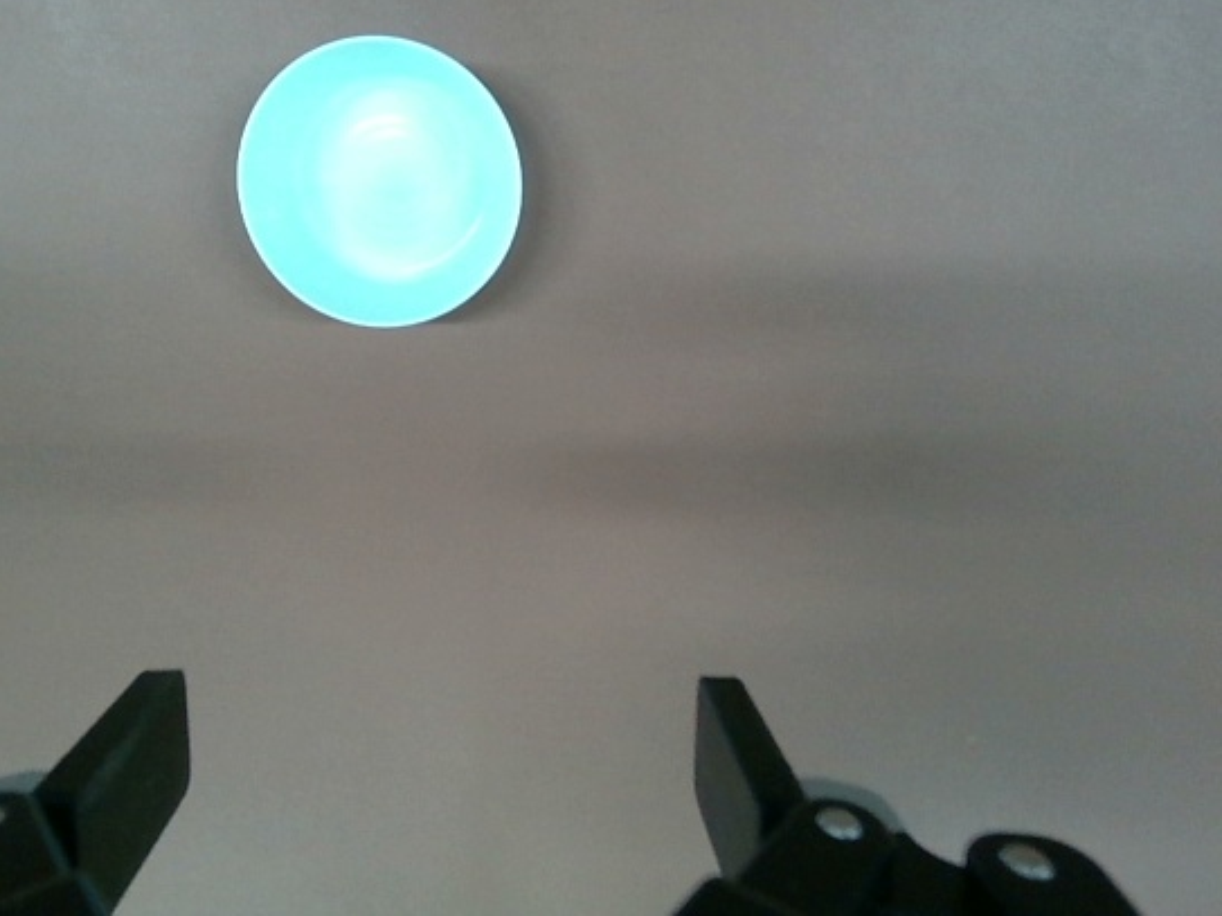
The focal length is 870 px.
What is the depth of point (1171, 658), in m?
0.47
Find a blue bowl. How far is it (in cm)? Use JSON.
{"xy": [379, 167], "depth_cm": 40.1}
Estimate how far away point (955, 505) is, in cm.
44.4
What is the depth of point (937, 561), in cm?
45.3
